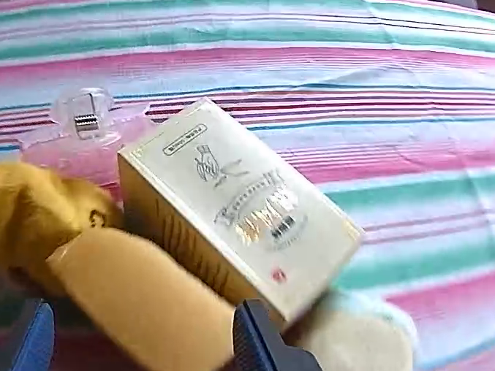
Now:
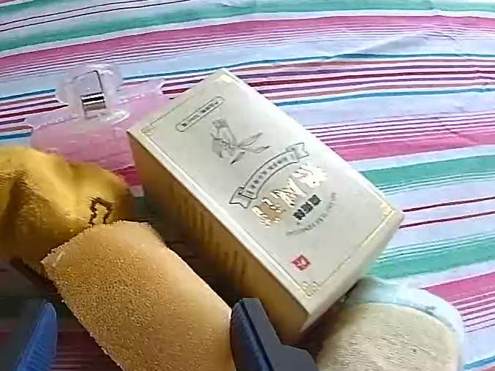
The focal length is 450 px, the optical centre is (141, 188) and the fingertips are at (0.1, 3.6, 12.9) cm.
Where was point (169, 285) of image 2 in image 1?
[171, 289]
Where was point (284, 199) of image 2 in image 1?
[262, 220]
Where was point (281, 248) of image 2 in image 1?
[261, 262]
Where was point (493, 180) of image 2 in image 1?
[443, 203]
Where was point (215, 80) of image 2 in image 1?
[198, 108]
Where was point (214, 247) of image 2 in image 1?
[197, 259]
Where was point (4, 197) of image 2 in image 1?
[8, 209]
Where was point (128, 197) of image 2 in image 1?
[116, 209]
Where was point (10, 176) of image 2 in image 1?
[14, 189]
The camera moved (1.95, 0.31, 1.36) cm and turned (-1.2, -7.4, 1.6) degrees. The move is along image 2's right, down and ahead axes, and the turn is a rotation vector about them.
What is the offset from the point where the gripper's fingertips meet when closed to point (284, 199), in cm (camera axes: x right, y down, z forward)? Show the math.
Same point in image 1: (262, 220)
Lens distortion: small
Corrected for the turn = (262, 220) rotated by (1.2, 7.4, -1.6) degrees = (328, 207)
Disparity in x = 328 - 284 = 44 px
Pixels from centre = 328 - 141 = 187 px
Depth = (focal length * move right - pixels from centre * move ahead) / disparity = (450 * 1.95 - 187 * 1.36) / 44 = (877.5 - 254.32) / 44 = 623.18 / 44 = 14.2 cm
Right of the camera = (x - centre x) * depth / focal length = (284 - 141) * 14.2 / 450 = 4.5 cm
Down from the camera = (y - centre y) * depth / focal length = (199 - 188) * 14.2 / 450 = 0.3 cm
From the fingertips = (right, down, depth) - fingertips = (4.5, 0.3, 14.2) - (0.1, 3.6, 12.9) = (4.4, -3.3, 1.3) cm
Between the fingers? no
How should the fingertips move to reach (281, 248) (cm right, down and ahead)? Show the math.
Same point in image 1: (261, 262)
Lens distortion: small
Corrected for the turn = (261, 262) rotated by (1.2, 7.4, -1.6) degrees = (327, 251)
Disparity in x = 327 - 281 = 46 px
Pixels from centre = 327 - 141 = 186 px
Depth = (focal length * move right - pixels from centre * move ahead) / disparity = (450 * 1.95 - 186 * 1.36) / 46 = (877.5 - 252.96) / 46 = 624.54 / 46 = 13.6 cm
Right of the camera ~ 4.4 cm
Down from the camera ~ 1.9 cm
From the fingertips = (right, down, depth) - fingertips = (4.4, 1.9, 13.6) - (0.1, 3.6, 12.9) = (4.3, -1.7, 0.7) cm
Between the fingers? maybe
